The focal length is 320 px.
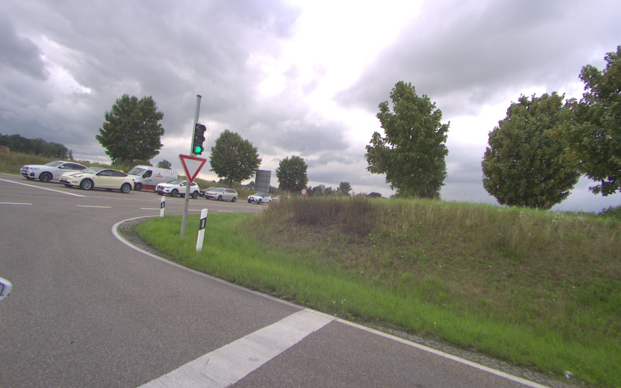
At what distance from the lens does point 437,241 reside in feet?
26.4

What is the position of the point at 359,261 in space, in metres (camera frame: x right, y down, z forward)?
(1.16, 1.38, 7.87)

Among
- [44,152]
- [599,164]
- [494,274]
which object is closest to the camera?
[494,274]

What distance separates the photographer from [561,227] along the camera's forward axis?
7.44m

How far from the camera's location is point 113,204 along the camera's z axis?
15167mm

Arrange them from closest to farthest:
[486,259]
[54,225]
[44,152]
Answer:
1. [486,259]
2. [54,225]
3. [44,152]

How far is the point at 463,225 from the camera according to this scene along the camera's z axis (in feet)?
27.0

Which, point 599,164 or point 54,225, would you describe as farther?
point 599,164

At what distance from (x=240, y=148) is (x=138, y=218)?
148ft

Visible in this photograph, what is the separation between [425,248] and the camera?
7.89 meters

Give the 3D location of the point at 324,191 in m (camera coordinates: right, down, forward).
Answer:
(0.48, -0.41, 11.86)

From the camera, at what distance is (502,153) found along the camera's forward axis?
3058 cm

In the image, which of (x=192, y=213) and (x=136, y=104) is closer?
(x=192, y=213)

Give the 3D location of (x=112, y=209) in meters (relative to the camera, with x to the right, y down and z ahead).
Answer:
(-8.35, 0.26, 13.35)

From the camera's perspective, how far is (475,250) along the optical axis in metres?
7.37

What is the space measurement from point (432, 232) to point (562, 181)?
94.8 feet

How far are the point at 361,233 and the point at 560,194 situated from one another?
3028 cm

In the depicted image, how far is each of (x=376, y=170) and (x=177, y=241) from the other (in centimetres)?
1059

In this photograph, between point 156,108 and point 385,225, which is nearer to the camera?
point 385,225

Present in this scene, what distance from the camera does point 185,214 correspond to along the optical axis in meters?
14.3

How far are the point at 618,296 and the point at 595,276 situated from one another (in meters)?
0.62

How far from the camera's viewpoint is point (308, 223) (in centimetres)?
1025

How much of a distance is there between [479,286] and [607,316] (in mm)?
1897
